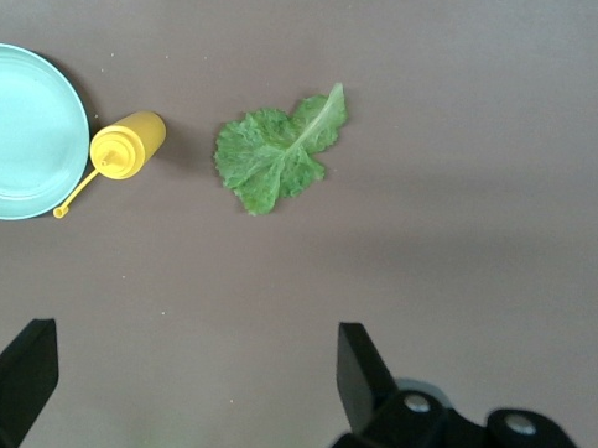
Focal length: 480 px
How should I move, left or right, to get my gripper in line with the yellow squeeze bottle?
A. left
B. right
A. left
gripper axis vs the green lettuce leaf: inside 1 in?
A. No
B. Yes
A. No
How far does the hand have to reach forward to get level with the green lettuce leaf?
A. 23.7 in
B. 37.6 in
C. 9.4 in
D. 14.9 in
D. 14.9 in
Looking at the wrist feed, should the fingers be moved up or down to point at the yellow squeeze bottle?
A. down
B. up
B. up
